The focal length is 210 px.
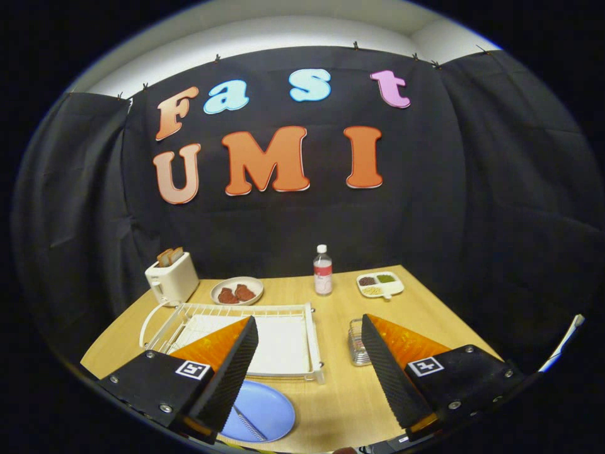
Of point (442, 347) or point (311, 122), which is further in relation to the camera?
point (311, 122)

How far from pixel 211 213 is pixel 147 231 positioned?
41.8 cm

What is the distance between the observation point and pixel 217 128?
738mm

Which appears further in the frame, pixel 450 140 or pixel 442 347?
pixel 450 140

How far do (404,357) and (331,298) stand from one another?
1.860 ft

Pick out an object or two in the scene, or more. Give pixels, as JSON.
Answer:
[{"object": "blue plate", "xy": [270, 410]}]

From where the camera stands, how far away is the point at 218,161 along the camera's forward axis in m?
0.767

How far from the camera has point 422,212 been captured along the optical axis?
2.543 feet

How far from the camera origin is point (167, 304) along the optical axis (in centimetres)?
53.9

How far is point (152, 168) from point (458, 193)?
4.749 ft

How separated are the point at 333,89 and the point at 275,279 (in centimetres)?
94.9

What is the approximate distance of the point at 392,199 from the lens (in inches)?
30.92

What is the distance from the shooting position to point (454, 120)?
2.089 ft

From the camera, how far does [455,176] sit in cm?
71.2

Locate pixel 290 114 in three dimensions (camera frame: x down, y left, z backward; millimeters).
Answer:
(-526, 52, -723)

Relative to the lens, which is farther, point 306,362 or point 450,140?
point 450,140

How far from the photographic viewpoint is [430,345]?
0.080m

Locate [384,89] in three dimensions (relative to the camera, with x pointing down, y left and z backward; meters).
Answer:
(-0.728, -0.363, -0.678)
